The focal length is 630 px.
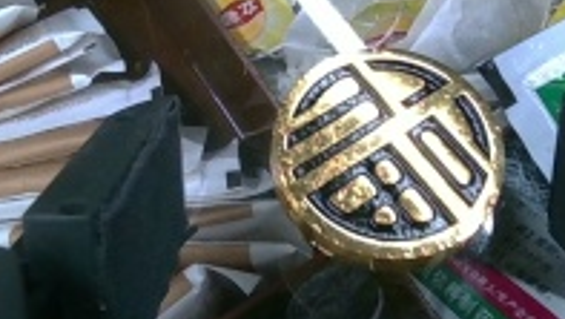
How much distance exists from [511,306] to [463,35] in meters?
0.060

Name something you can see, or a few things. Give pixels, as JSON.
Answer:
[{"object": "round gold-and-black knob", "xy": [388, 159]}]

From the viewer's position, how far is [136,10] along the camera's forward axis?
0.636 ft

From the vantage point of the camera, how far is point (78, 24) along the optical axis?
156 mm

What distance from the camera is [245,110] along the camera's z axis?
135 millimetres

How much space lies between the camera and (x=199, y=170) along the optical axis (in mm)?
128

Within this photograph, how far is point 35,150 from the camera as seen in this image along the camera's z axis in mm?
131

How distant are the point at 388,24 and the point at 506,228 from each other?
5.4 centimetres

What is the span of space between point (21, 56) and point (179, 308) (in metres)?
0.077

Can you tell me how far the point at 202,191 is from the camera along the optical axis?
0.399 ft

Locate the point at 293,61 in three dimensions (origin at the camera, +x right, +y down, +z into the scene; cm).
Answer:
(0.3, -2.2, 13.8)

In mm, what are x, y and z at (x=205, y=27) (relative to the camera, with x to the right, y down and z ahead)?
(-18, -30, 141)

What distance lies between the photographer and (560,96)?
122mm

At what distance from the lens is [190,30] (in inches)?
5.96

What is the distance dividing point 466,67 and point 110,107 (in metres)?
0.082
